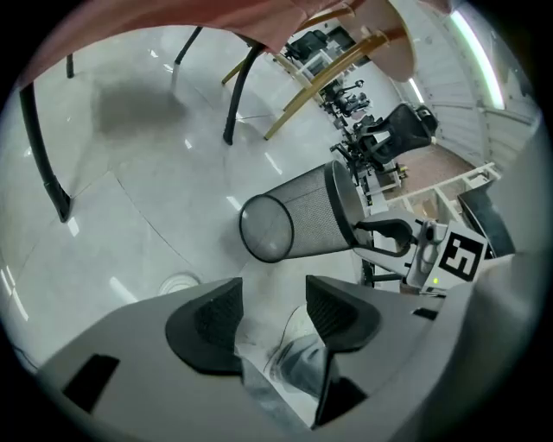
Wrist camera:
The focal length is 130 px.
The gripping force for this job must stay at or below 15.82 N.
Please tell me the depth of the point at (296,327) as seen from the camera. 373 millimeters
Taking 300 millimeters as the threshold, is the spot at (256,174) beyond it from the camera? yes
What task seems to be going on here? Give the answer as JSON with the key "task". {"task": "holding or moving a mesh wastebasket with a gripper"}
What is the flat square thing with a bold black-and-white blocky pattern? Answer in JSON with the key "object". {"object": "printed fiducial marker tag"}
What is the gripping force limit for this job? The gripping force limit is 15.82 N.
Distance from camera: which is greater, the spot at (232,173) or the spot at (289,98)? the spot at (289,98)
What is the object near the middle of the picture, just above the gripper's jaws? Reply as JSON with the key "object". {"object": "mesh wastebasket"}
